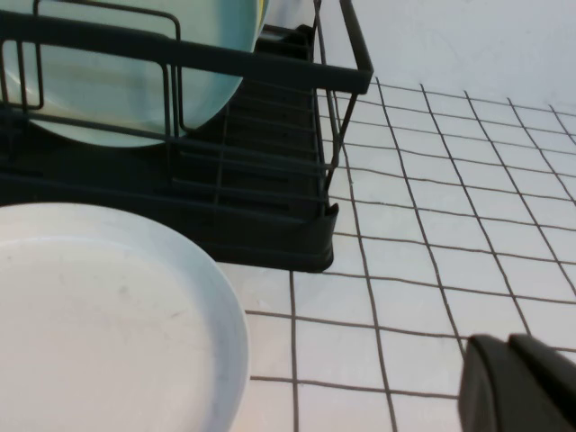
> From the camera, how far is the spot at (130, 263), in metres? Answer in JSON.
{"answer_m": 0.324}
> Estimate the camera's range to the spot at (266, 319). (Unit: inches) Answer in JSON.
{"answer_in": 13.1}
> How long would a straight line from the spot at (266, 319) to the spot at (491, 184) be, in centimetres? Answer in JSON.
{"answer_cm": 27.7}
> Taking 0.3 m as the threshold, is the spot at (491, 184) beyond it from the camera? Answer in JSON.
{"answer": true}
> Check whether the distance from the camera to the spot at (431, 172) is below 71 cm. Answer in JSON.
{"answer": true}
